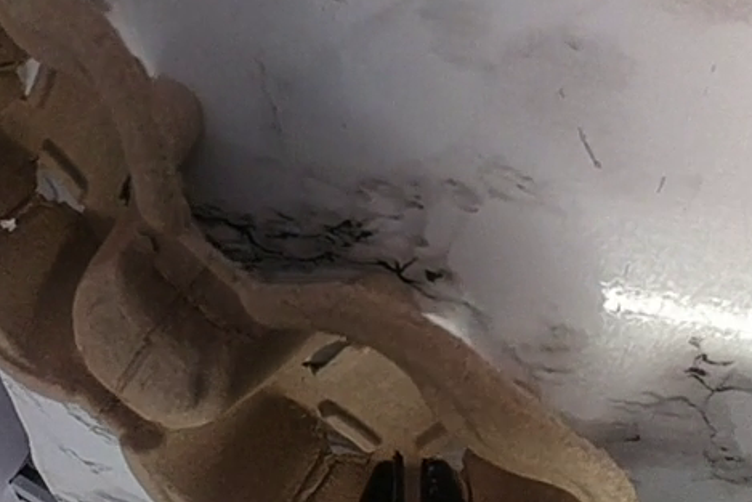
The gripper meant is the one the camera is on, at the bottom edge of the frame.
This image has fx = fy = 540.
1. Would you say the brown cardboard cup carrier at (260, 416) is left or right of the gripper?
Left, no doubt.
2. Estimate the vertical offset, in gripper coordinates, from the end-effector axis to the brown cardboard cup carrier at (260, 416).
Move 2.3 cm down.
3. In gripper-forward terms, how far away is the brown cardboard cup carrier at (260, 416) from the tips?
The brown cardboard cup carrier at (260, 416): 3.8 cm.
